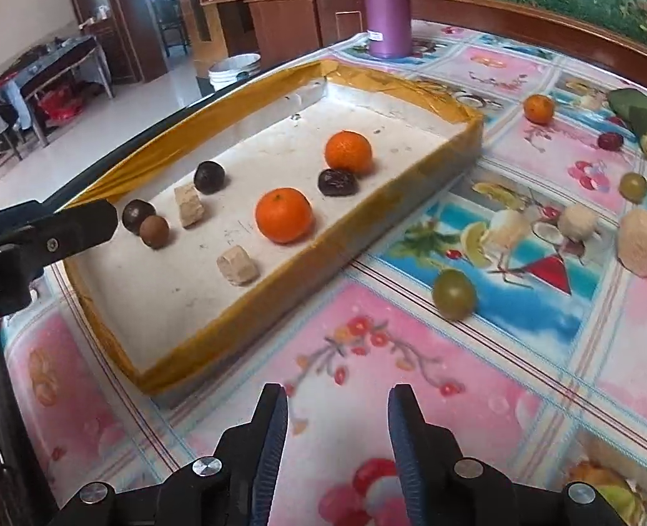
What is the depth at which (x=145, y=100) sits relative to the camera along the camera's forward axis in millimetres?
2807

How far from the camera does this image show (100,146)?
7.714 feet

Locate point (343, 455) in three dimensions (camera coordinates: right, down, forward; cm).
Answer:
(0.8, 8.2, 15.0)

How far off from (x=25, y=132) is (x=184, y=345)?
159.21 inches

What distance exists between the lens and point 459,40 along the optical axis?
0.49m

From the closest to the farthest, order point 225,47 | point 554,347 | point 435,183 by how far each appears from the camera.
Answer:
point 554,347 → point 435,183 → point 225,47

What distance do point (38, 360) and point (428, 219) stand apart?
277 millimetres

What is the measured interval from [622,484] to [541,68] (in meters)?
0.49

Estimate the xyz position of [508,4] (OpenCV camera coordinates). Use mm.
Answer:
(576, -845, 922)

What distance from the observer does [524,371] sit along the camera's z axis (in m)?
0.16

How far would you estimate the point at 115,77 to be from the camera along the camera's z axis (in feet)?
11.00

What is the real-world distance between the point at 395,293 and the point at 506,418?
89mm

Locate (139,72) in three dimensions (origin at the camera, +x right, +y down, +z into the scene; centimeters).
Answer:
(-180.9, -191.2, 315.4)

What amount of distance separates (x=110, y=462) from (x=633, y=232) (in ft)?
1.05

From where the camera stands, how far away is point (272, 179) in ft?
0.96

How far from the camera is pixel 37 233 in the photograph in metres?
0.10

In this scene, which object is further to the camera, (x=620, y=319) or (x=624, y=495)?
(x=620, y=319)

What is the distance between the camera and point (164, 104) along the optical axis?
265.7 cm

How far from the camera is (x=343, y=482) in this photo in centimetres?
14.1

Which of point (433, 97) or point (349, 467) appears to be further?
point (433, 97)

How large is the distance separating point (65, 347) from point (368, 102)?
321mm

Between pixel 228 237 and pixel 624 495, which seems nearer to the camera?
pixel 624 495

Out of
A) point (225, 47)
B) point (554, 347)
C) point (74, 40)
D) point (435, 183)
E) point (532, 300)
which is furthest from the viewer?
point (74, 40)
